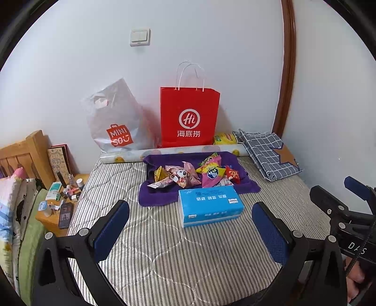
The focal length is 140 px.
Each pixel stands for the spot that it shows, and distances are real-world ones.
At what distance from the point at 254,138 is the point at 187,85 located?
41.7cm

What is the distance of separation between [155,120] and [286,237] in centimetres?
67.8

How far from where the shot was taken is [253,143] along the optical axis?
59.5 cm

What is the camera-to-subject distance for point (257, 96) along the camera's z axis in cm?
68.1

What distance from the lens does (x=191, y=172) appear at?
463 millimetres

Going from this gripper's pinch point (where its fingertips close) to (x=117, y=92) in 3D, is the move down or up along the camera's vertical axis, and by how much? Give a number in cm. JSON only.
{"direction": "up", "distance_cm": 25.2}

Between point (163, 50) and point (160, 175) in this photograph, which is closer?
point (160, 175)

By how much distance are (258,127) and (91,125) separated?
860mm

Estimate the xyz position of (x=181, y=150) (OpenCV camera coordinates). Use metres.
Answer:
(-0.039, -0.040, 0.569)

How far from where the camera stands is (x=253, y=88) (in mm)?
650

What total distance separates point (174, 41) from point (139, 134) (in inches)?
17.17

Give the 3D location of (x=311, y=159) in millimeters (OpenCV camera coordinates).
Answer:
(617, -5, 552)

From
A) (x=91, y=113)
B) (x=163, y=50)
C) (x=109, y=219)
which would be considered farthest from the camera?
(x=163, y=50)

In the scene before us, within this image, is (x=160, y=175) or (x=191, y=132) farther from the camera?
(x=191, y=132)

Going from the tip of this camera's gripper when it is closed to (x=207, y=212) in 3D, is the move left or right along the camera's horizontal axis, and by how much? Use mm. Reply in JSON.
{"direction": "right", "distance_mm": 37}

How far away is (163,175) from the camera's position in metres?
0.435

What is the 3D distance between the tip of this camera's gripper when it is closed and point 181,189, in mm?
322

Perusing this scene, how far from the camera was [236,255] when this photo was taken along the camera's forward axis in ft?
0.891

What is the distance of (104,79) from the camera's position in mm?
492

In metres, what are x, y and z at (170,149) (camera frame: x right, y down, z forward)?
(-0.077, -0.042, 0.562)

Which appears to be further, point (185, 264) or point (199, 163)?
point (199, 163)

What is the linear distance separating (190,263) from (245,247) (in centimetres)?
13.7

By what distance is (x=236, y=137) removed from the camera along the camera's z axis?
2.352 ft

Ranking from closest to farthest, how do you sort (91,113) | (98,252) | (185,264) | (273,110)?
(98,252), (185,264), (91,113), (273,110)

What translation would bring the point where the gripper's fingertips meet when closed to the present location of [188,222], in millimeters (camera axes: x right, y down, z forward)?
(-5, 111, 190)

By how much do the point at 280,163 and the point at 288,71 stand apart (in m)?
0.549

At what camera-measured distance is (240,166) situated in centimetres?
51.5
